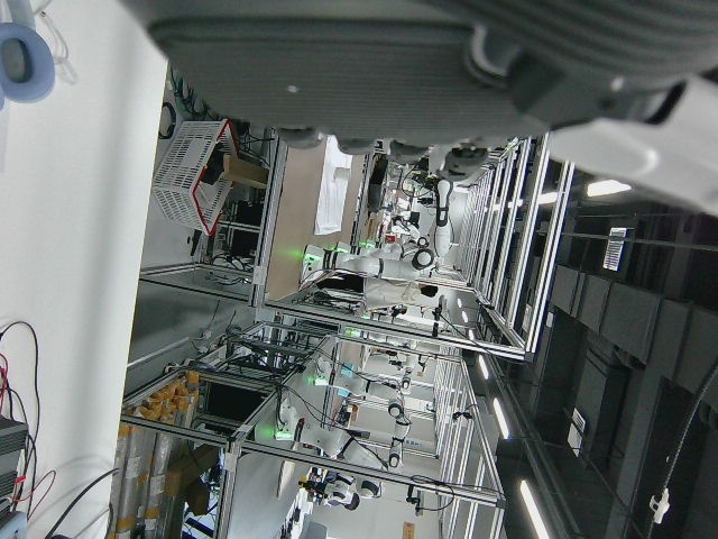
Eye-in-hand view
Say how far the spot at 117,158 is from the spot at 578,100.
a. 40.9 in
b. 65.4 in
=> a
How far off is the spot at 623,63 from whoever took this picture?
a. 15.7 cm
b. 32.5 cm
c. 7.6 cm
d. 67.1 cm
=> c
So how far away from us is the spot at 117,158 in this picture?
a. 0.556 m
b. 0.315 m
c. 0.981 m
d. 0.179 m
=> c
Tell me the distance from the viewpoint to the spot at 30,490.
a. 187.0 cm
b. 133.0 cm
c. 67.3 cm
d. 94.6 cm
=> d
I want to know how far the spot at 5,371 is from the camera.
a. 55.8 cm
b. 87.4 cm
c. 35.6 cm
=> b
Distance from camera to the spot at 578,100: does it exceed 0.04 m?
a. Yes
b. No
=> a
